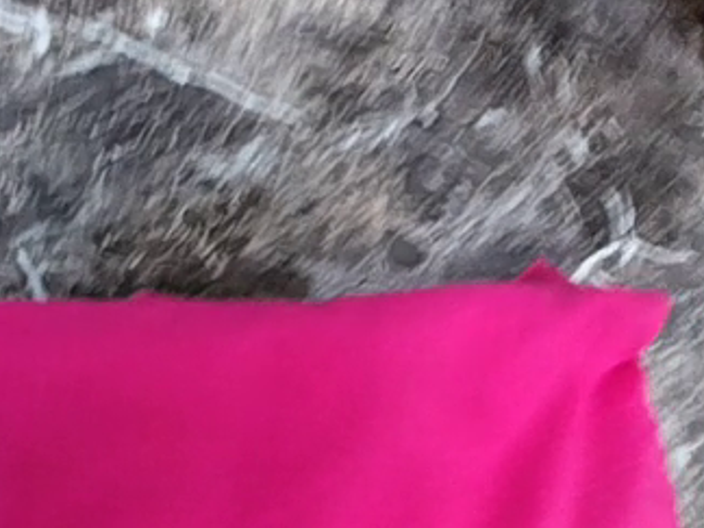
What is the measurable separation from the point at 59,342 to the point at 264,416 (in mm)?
52

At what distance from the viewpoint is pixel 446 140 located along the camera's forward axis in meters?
0.284

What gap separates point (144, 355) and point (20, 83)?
11.0cm

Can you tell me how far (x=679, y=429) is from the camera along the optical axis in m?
0.287

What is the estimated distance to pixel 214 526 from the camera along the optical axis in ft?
0.539

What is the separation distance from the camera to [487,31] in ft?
1.057

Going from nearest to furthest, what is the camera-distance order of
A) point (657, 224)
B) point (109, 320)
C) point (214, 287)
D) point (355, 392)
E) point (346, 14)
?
point (109, 320), point (355, 392), point (214, 287), point (346, 14), point (657, 224)

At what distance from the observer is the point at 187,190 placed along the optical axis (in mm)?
227

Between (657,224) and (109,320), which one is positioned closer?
(109,320)

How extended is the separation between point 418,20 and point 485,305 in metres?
0.145

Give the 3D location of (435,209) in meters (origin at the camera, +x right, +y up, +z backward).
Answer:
(0.030, 0.020, -0.268)

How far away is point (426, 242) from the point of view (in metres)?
0.260

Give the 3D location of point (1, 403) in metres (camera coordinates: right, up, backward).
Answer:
(-0.078, -0.031, -0.152)

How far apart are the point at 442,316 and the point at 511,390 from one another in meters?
0.031

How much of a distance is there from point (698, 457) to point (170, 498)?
229 mm

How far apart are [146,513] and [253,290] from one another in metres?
0.083

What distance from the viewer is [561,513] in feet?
0.688

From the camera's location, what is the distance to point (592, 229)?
0.995 ft

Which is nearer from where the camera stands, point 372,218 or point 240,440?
point 240,440

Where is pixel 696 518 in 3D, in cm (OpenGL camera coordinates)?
(14.6, -9.9, -27.5)

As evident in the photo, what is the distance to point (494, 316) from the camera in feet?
0.703

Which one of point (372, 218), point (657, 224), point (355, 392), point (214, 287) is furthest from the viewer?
point (657, 224)

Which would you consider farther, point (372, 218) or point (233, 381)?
point (372, 218)
